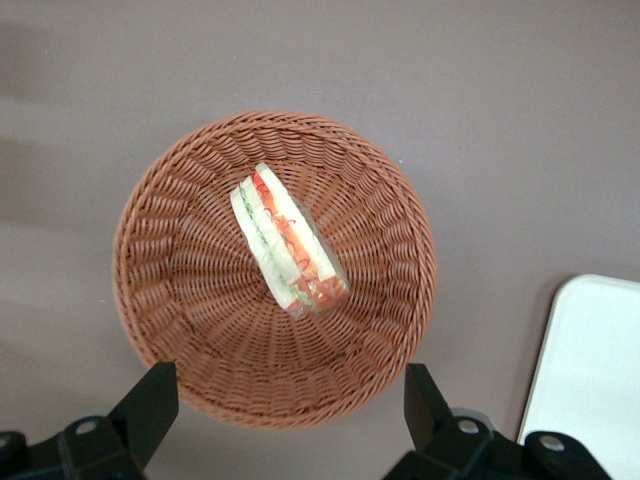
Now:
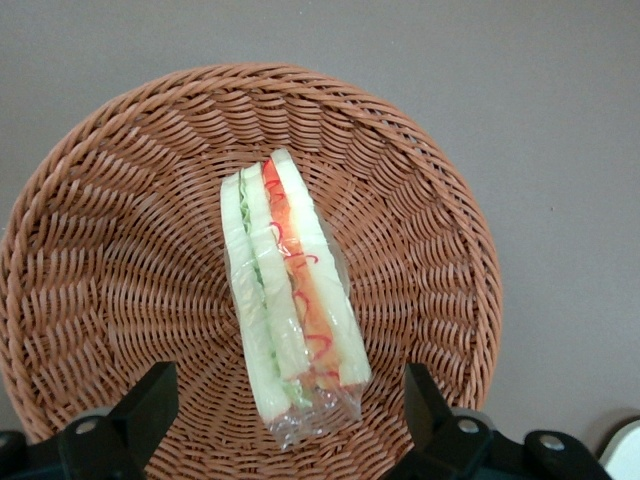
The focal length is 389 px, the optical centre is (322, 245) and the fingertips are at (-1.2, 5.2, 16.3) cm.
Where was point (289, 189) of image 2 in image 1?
[270, 186]
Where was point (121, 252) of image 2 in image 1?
[180, 258]
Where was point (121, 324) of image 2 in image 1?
[192, 305]
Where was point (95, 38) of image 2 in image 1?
[126, 127]
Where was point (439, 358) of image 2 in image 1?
[403, 270]
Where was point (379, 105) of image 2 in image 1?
[312, 118]
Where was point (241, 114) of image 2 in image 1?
[229, 149]
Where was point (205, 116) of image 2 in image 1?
[208, 157]
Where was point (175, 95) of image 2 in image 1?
[188, 150]
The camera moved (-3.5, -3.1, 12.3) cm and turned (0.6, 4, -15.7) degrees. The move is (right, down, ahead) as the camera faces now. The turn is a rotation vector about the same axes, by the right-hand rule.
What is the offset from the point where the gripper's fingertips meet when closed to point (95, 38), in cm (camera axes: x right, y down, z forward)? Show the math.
Same point in image 1: (126, 127)
Lens distortion: small
Without the rotation = (126, 127) rotated by (-0.6, -4, 15.7) degrees = (133, 73)
Shift in x = 133 - 95 = 38 px
Pixels from centre = 133 - 322 = -189 px
Depth = (focal length × move right - pixels from centre × move ahead) / shift = (389 × (-3.5) - (-189) × 12.3) / 38 = (-1361.5 - (-2324.7)) / 38 = 963.2 / 38 = 25.3 cm
Right of the camera ≈ -14.9 cm
Down from the camera ≈ -13.6 cm
From the fingertips = (right, down, depth) - fingertips = (-14.9, -13.6, 25.3) - (-1.2, 5.2, 16.3) = (-13.7, -18.8, 9.0) cm
Would closing now pinch that exact spot? no
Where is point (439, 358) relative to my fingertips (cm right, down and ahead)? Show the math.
Same point in image 1: (403, 270)
Lens distortion: small
Without the rotation = (403, 270) rotated by (-0.6, -4, 15.7) degrees = (365, 291)
Shift in x = 365 - 439 = -74 px
Pixels from centre = 365 - 322 = 43 px
Depth = (focal length × move right - pixels from centre × move ahead) / shift = (389 × (-3.5) - 43 × 12.3) / (-74) = (-1361.5 - 528.9) / (-74) = -1890.4 / (-74) = 25.5 cm
Right of the camera = (x - centre x) × depth / focal length = (439 - 322) × 25.5 / 389 = 7.7 cm
Down from the camera = (y - centre y) × depth / focal length = (358 - 245) × 25.5 / 389 = 7.4 cm
From the fingertips = (right, down, depth) - fingertips = (7.7, 7.4, 25.5) - (-1.2, 5.2, 16.3) = (8.9, 2.2, 9.2) cm
Would closing now pinch that exact spot? no
